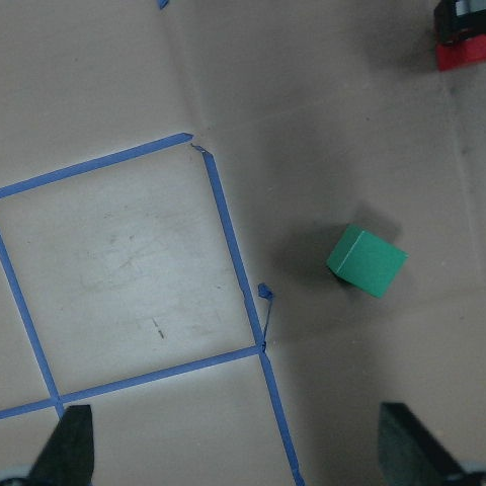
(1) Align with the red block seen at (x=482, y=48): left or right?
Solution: Looks like right.
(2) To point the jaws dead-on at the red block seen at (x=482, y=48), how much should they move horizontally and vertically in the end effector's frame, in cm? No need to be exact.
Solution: Move the gripper 22 centimetres right and 20 centimetres up.
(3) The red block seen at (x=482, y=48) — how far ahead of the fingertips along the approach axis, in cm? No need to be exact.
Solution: About 26 centimetres.
